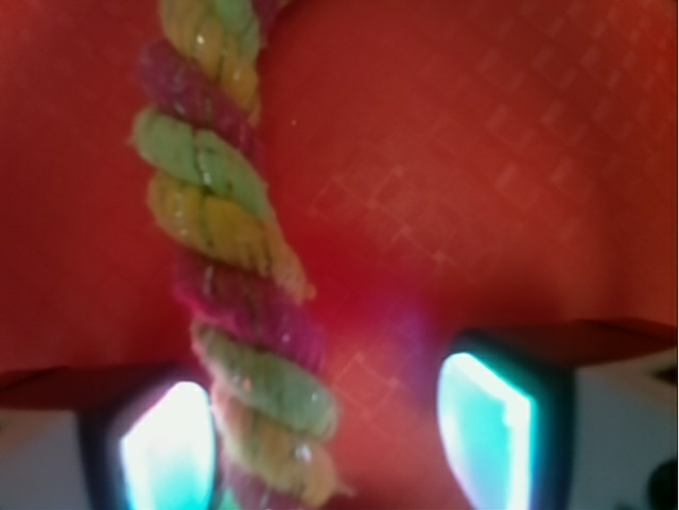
Quick one: depth of point (371, 412) (cm)? Tell me briefly.
Relative to the camera, point (371, 412) sits at a depth of 6.7 cm.
Quick one: depth of point (386, 445) (cm)? Tell me briefly.
Relative to the camera, point (386, 445) sits at a depth of 6.7 cm.
Quick one: depth of point (309, 128) (cm)? Tell me briefly.
Relative to the camera, point (309, 128) sits at a depth of 6.5 cm.
Quick one: depth of point (404, 276) (cm)? Tell me briefly.
Relative to the camera, point (404, 276) sits at a depth of 6.6 cm.
Quick one: depth of point (93, 39) (cm)? Tell me briefly.
Relative to the camera, point (93, 39) sits at a depth of 6.5 cm.
Quick one: depth of point (135, 157) (cm)? Tell me briefly.
Relative to the camera, point (135, 157) sits at a depth of 6.6 cm.
